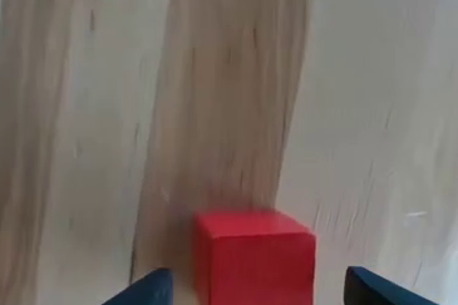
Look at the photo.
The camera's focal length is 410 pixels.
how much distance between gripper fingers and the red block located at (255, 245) The red block located at (255, 245) sits 1.1 cm from the gripper's fingertips.
